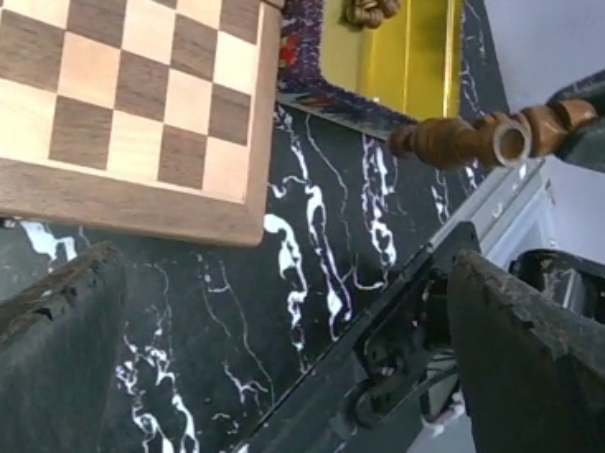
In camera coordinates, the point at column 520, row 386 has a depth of 0.104 metres.
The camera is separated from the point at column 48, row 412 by 0.105 metres.
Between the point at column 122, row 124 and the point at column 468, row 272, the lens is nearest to the point at column 468, row 272.
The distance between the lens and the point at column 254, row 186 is 0.413 metres.
